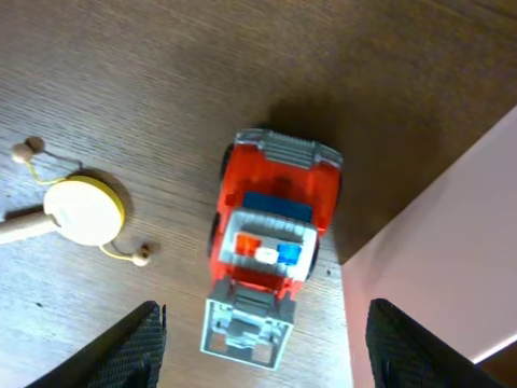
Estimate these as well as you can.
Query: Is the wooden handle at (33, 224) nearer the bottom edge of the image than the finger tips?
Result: No
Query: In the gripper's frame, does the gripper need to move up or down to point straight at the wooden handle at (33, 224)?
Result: Down
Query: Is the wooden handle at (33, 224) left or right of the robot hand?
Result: Left
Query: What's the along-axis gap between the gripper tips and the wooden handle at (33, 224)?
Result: 12.9 centimeters
